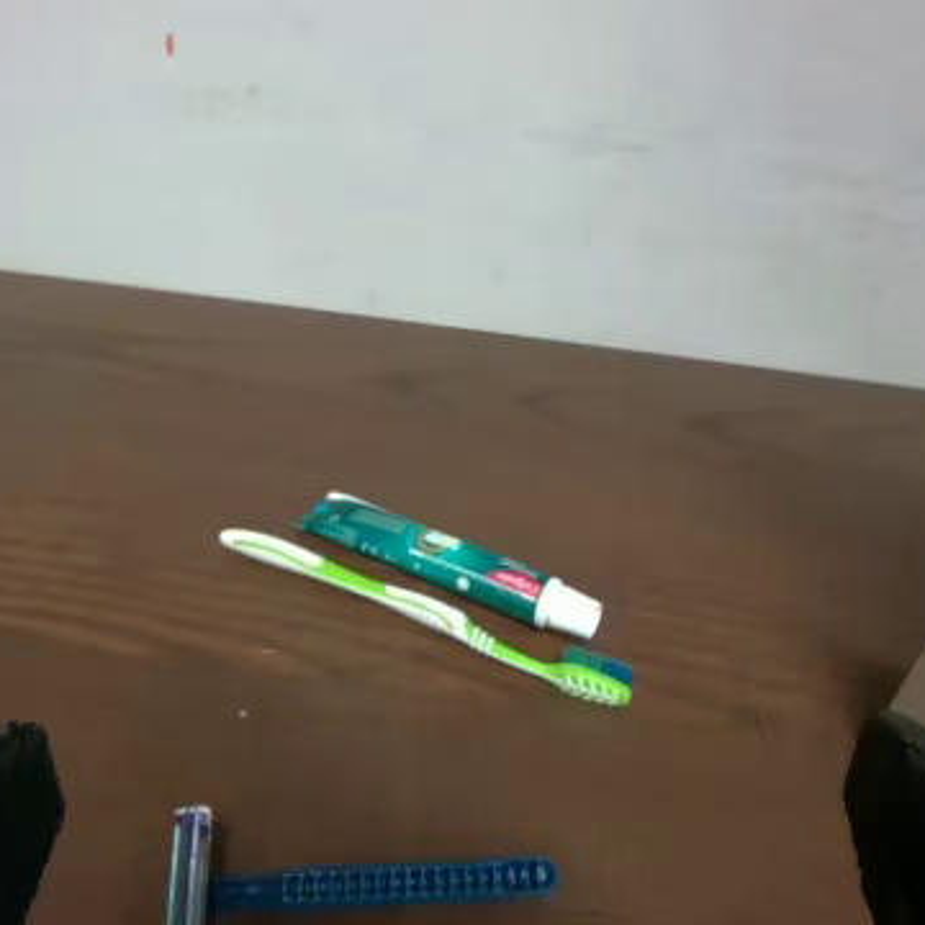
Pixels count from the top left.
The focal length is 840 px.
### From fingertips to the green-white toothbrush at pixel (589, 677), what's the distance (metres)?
Approx. 0.240m.

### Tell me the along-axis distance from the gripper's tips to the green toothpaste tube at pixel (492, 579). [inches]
Approx. 8.8in.

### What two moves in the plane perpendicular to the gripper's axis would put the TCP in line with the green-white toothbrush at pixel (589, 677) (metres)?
Right 0.061m, down 0.143m.

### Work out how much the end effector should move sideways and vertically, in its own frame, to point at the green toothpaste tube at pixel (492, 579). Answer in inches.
Right 1.0in, down 4.9in.

